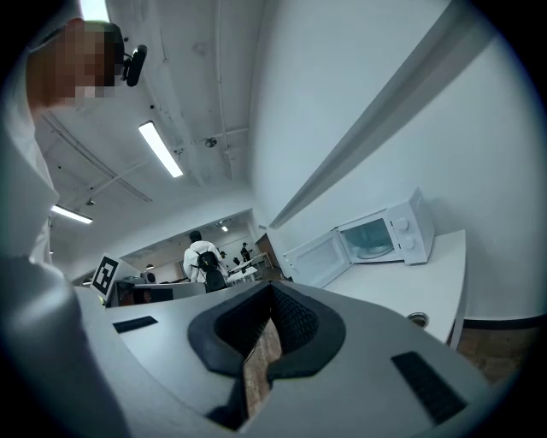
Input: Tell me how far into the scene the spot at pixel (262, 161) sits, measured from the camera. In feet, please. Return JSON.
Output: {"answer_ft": 6.8}
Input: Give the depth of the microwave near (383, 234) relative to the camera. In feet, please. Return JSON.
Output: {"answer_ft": 2.2}
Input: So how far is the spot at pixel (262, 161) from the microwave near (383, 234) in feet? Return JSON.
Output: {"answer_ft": 6.4}
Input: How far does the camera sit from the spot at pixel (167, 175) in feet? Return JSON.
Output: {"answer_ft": 8.2}
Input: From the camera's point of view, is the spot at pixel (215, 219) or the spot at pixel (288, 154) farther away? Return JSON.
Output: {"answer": "spot at pixel (215, 219)"}
